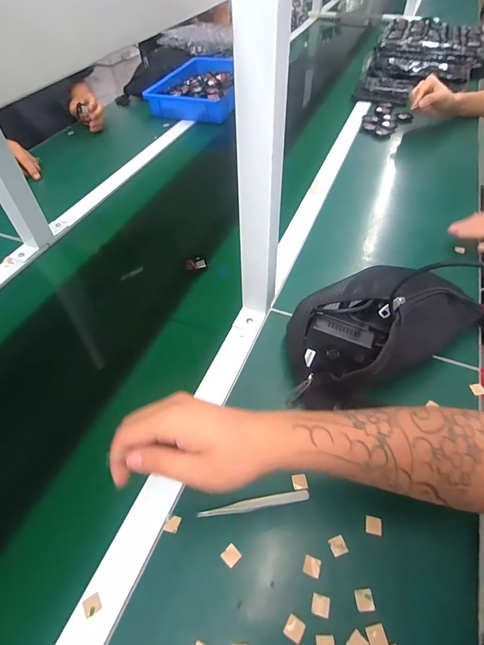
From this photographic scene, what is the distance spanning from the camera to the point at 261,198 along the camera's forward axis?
41.3cm

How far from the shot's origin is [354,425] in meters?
0.311

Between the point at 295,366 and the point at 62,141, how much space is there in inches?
37.88

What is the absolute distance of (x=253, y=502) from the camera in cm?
38.7

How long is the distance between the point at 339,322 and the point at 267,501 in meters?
0.220

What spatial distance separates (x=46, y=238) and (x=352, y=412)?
0.630 meters

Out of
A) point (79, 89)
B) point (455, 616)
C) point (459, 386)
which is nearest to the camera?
point (455, 616)

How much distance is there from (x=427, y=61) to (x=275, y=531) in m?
1.337

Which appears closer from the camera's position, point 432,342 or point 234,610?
point 234,610

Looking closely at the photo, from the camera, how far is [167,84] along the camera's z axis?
1130mm

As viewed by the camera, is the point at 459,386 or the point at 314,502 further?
the point at 459,386

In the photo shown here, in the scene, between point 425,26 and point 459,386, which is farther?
point 425,26

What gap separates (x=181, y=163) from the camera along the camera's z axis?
37.88 inches

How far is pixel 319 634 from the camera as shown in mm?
321

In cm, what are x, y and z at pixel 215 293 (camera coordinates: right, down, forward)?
(-4.2, -4.7, 58.0)

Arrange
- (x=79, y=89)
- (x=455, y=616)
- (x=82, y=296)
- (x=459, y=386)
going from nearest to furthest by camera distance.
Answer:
(x=455, y=616)
(x=459, y=386)
(x=82, y=296)
(x=79, y=89)

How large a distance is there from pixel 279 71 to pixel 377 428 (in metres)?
0.326

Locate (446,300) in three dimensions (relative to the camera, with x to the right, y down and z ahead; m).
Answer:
(0.271, -0.029, 0.485)

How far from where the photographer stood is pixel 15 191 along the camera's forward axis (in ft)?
1.962

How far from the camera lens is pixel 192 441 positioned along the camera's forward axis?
10.75 inches

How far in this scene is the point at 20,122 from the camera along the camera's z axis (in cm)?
94.1

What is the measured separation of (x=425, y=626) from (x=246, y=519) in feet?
0.593

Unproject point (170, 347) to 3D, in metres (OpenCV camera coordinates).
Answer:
(-0.096, 0.033, 0.493)
